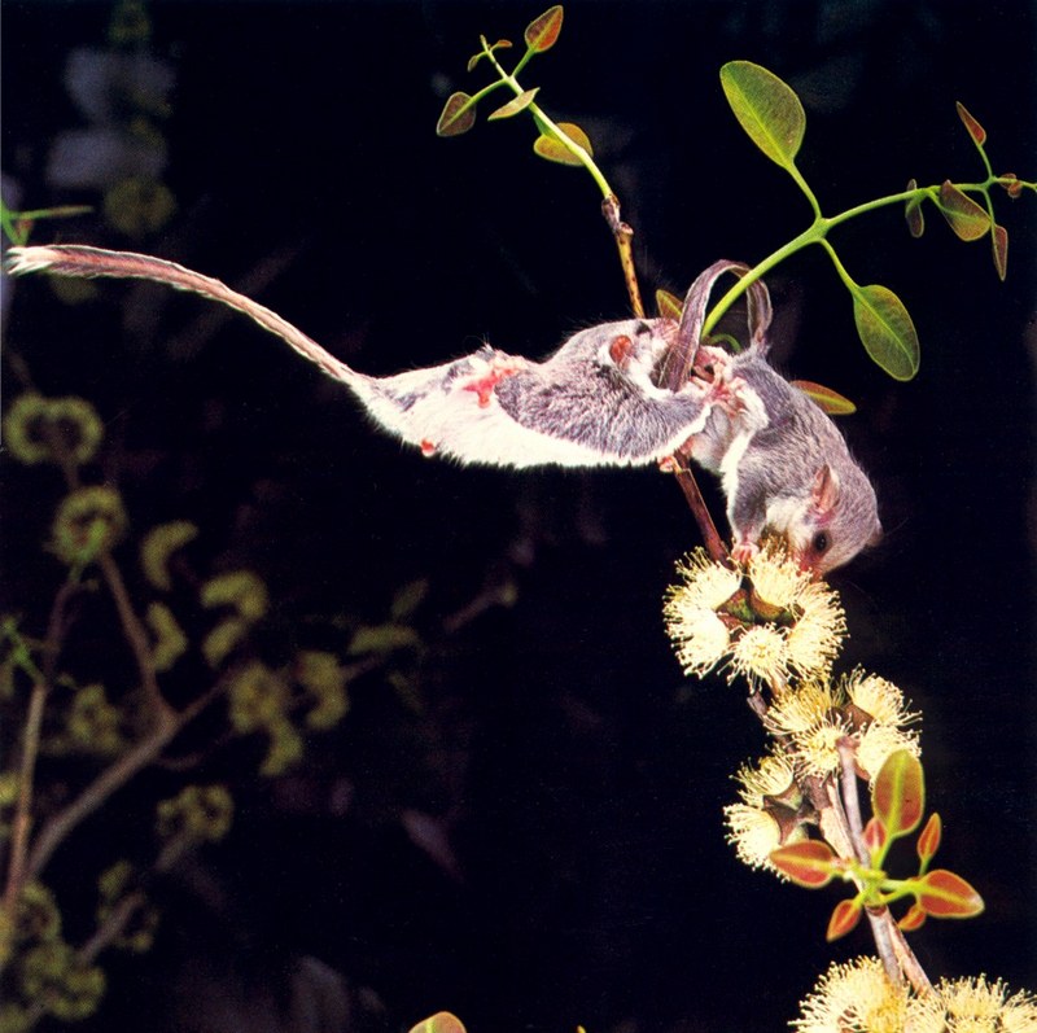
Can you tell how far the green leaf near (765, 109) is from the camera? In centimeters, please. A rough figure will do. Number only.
33
